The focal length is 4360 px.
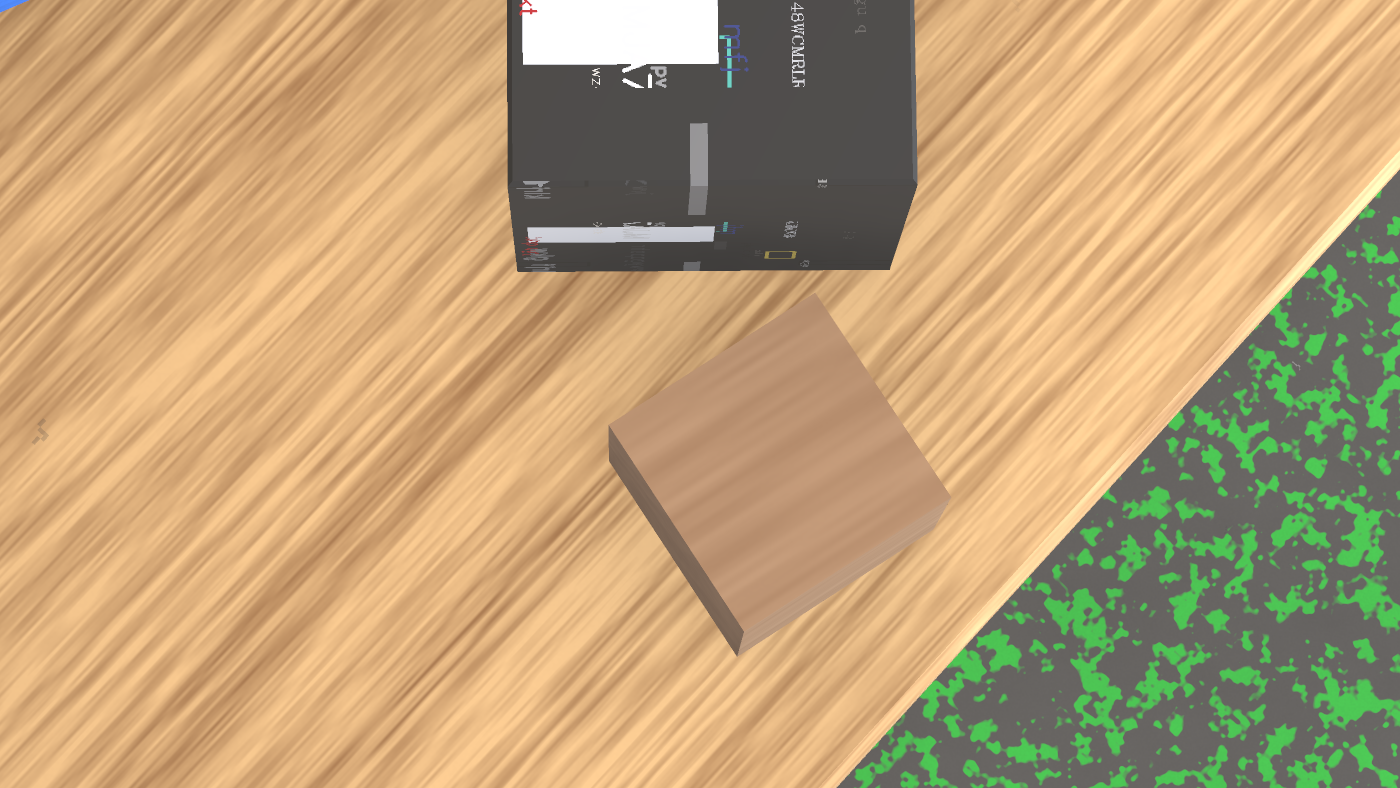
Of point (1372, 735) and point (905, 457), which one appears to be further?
point (1372, 735)

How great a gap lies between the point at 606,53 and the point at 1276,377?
2.427 ft

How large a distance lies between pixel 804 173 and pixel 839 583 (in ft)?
0.28

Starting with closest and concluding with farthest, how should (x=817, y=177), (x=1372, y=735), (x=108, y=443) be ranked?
1. (x=817, y=177)
2. (x=108, y=443)
3. (x=1372, y=735)

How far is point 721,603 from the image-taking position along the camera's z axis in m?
0.73

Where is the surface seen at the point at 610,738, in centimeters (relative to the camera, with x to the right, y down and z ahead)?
(-1.6, 6.0, 75.6)

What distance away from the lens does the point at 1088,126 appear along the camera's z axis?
775 millimetres

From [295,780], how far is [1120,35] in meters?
0.20

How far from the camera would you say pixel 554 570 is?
0.76m

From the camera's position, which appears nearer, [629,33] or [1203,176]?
[629,33]

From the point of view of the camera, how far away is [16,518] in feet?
2.50

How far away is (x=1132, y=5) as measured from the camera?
2.556 feet

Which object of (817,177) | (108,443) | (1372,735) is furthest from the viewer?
(1372,735)

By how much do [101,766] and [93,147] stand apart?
0.359 feet

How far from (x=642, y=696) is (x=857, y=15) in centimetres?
13.1

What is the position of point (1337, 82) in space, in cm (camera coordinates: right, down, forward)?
(11.4, -5.6, 77.8)

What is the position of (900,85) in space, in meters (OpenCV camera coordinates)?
(0.032, -0.050, 0.700)

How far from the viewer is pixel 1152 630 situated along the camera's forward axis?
139.6cm

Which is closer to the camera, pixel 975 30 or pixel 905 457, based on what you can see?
pixel 905 457

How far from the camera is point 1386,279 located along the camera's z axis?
1416 mm

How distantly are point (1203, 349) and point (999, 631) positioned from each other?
2.072ft

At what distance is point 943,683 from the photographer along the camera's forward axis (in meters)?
1.39

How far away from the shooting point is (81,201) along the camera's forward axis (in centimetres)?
77.0
